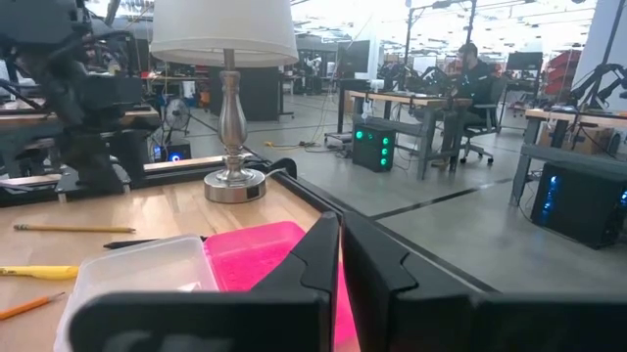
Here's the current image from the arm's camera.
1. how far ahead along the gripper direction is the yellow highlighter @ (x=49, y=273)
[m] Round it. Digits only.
0.22
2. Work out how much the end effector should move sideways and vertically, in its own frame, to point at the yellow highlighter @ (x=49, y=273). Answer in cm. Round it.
left by 33, down by 19
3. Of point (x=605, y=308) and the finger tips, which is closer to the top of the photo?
the finger tips
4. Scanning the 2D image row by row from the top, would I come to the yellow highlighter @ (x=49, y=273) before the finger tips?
no
